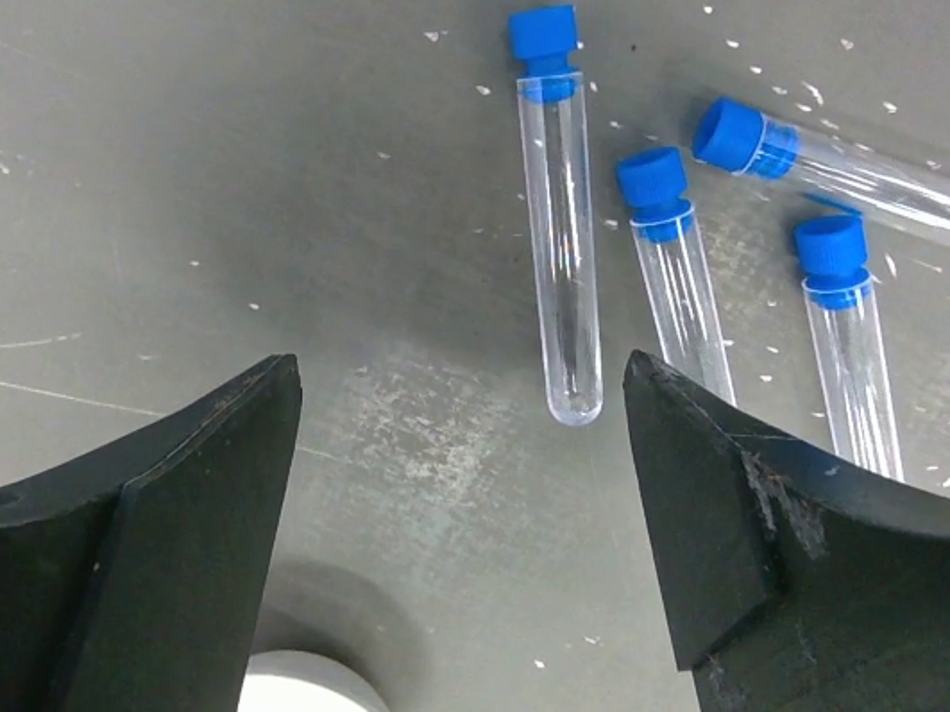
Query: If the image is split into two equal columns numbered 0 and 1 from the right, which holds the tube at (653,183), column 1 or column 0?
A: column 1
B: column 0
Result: B
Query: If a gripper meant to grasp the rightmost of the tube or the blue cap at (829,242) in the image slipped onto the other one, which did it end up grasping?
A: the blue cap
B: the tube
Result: B
